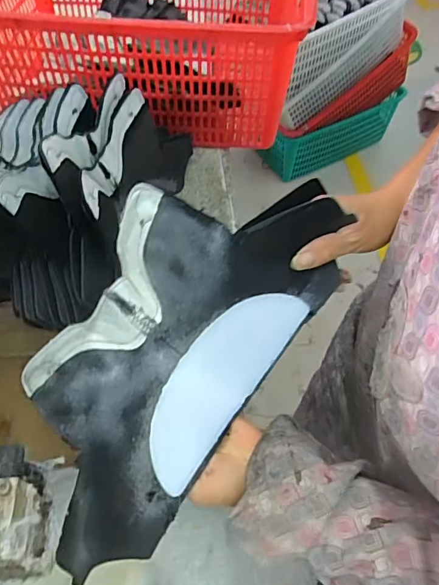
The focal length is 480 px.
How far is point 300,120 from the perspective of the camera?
1500mm

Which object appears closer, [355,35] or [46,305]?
[46,305]

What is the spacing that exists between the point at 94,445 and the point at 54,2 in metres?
0.924

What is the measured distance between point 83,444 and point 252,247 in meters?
0.224

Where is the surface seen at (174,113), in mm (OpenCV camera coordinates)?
(-73, -293, 763)

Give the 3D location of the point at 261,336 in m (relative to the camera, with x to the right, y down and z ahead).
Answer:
(0.037, 0.038, 0.426)

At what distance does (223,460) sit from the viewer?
1.359 feet

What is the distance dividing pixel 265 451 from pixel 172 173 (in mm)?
483

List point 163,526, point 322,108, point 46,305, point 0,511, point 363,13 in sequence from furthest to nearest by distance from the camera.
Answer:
point 322,108
point 363,13
point 46,305
point 163,526
point 0,511

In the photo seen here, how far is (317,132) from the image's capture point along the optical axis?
1606mm

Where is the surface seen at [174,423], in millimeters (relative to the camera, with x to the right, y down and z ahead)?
(-38, 111, 421)

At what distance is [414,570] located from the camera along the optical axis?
0.336m

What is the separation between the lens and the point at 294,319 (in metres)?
0.418

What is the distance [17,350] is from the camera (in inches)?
27.85

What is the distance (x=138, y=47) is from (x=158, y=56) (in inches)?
1.45

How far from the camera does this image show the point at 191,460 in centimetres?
41.3

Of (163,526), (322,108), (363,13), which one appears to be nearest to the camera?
(163,526)

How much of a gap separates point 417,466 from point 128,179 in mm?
508

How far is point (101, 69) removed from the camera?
0.710 metres

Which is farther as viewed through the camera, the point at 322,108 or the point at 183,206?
the point at 322,108

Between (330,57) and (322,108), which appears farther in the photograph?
(322,108)

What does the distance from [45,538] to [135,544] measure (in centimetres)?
14.7

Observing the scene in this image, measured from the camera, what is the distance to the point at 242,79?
703 mm
